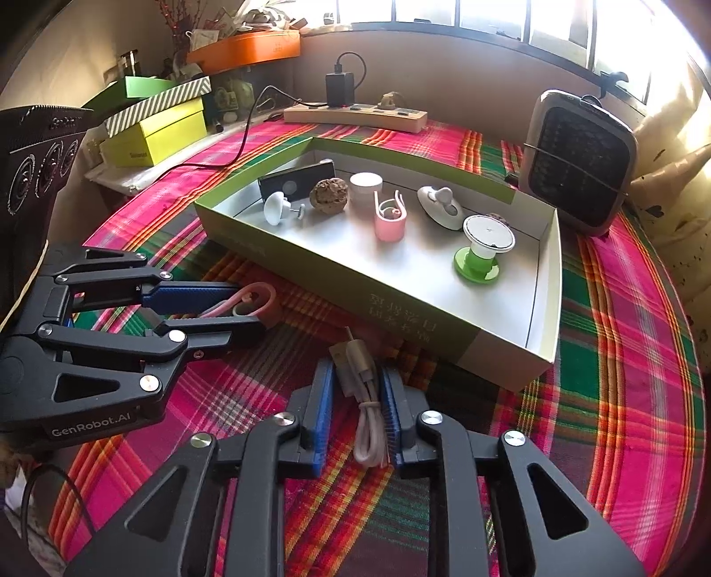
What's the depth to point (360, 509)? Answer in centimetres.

8.8

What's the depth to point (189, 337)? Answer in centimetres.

10.2

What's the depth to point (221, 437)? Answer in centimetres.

10.6

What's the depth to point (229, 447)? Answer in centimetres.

6.7

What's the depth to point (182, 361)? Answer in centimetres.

9.2

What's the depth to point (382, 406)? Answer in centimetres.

10.1

